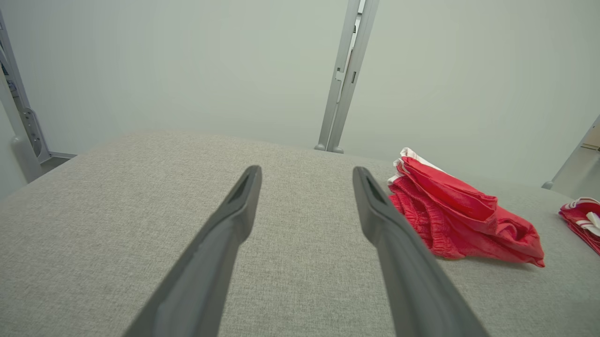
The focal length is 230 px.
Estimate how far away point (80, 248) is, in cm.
20.8
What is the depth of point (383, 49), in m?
0.67
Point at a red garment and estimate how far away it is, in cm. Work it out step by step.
Pixel: (462, 215)
Endpoints: (445, 258), (482, 192)
Size in the image = √((482 - 445)² + (258 - 192)²) = 76 px
Actual size ≈ 8.4 cm
Distance from the camera = focal length × actual size / size in the image = 230 × 8.4 / 76 = 25.4 cm
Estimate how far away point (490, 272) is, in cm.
25.4
